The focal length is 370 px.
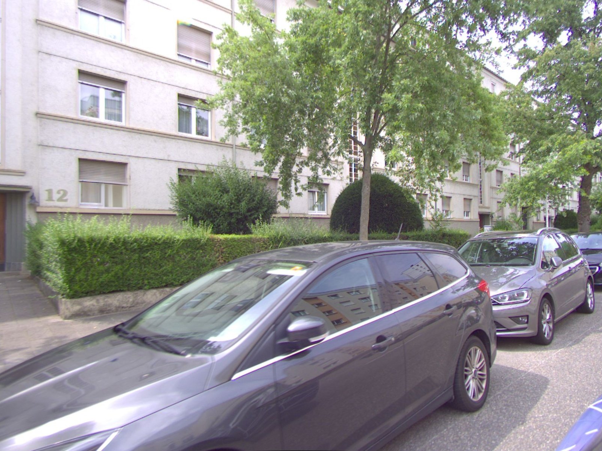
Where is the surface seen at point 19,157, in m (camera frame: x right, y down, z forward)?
(-9.11, -2.12, 12.08)

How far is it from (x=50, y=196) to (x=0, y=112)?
290 centimetres

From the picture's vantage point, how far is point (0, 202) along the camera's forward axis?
12.1 m

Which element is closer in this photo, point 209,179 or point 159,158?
point 209,179

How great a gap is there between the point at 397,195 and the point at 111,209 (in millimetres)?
10912

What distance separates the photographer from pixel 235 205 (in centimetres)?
1106

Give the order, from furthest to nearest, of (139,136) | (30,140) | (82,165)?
(139,136) > (82,165) > (30,140)

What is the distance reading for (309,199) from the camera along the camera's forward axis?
20446 millimetres

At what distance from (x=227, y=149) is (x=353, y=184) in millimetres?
5830

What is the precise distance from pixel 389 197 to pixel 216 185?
7089 millimetres

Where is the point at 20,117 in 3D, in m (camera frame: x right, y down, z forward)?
(-9.11, -3.39, 12.09)

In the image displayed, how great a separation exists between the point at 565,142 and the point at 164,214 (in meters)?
23.5

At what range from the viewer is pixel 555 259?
565 centimetres

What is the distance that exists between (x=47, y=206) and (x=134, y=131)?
3932 mm

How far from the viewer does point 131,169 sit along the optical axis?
556 inches

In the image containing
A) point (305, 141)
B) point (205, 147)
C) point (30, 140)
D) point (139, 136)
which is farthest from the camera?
point (205, 147)

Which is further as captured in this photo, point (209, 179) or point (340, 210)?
point (340, 210)

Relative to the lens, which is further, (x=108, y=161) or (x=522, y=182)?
(x=522, y=182)

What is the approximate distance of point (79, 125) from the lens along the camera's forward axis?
513 inches

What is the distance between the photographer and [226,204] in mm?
10908

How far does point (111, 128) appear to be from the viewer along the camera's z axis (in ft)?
45.0

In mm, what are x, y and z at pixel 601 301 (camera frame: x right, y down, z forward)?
(6240, 1523, 7755)

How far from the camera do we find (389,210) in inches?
579
